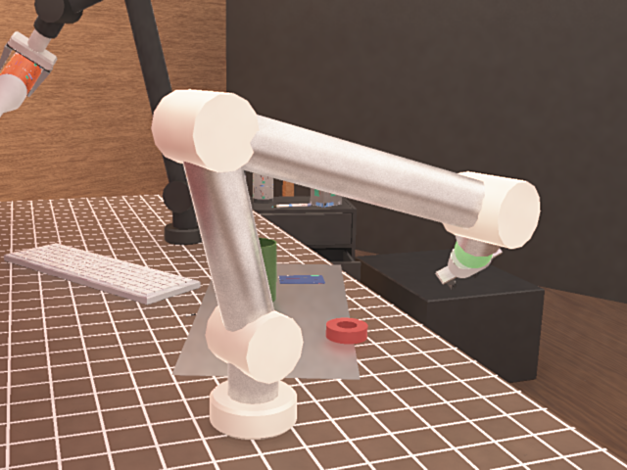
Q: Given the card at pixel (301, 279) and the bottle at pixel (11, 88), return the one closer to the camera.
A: the card
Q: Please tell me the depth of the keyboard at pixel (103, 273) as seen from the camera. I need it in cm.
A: approx. 142 centimetres
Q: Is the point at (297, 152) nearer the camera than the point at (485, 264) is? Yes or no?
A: yes
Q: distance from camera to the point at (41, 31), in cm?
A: approx. 165 centimetres
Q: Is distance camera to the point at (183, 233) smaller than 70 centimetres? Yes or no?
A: no
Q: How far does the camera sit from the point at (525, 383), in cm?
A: approx. 269 centimetres
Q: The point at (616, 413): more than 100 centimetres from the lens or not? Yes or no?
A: yes
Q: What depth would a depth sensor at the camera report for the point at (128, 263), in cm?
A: approx. 149 centimetres
